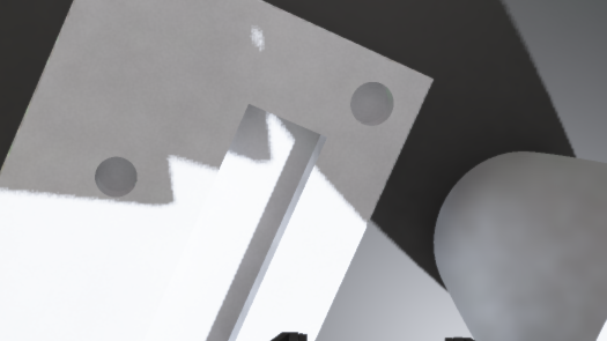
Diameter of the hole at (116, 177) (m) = 0.009 m
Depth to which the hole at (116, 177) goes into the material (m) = 0.006 m
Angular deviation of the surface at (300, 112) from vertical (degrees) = 90°
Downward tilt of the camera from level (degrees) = 75°
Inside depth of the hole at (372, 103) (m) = 0.006 m
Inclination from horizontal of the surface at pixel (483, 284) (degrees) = 85°
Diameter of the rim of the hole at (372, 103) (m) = 0.011 m
